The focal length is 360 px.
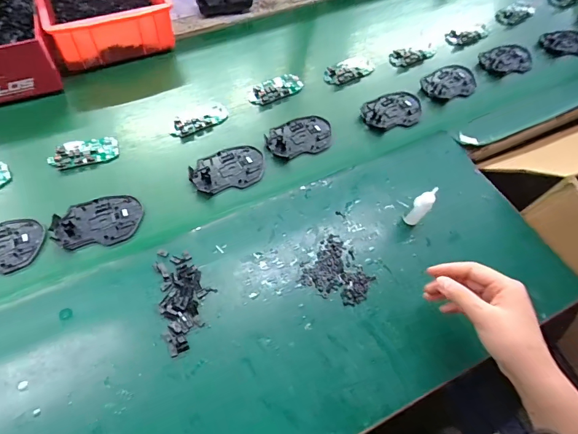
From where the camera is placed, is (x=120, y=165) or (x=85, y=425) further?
(x=120, y=165)

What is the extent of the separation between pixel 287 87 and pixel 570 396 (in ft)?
1.790

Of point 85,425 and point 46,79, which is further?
point 46,79

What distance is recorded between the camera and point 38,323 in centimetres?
40.1

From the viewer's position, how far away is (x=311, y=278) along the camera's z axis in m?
0.470

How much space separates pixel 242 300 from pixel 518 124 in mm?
548

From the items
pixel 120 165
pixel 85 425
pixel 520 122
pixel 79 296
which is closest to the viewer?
pixel 85 425

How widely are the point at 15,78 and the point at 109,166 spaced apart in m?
0.216

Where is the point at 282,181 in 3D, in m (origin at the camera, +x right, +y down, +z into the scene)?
(-0.010, -0.053, 0.542)

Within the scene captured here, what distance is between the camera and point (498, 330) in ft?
1.232

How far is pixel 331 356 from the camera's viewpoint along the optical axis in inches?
16.97

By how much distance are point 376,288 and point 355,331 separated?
0.061 m

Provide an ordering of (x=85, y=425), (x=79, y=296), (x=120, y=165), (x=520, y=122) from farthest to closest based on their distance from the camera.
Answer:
(x=520, y=122) > (x=120, y=165) > (x=79, y=296) > (x=85, y=425)

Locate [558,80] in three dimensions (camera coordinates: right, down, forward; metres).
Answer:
(0.502, -0.256, 0.733)

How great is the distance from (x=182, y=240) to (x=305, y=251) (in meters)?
0.164

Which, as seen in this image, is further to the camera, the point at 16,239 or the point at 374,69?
the point at 374,69

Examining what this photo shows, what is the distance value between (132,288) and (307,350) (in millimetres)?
222

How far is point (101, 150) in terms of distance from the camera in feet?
1.734

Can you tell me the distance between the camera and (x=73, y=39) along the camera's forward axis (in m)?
0.559

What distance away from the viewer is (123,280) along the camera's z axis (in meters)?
0.433

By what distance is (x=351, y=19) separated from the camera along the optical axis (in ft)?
2.674

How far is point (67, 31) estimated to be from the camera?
21.44 inches

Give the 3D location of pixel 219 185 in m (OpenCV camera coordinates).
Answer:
(-0.102, -0.045, 0.522)
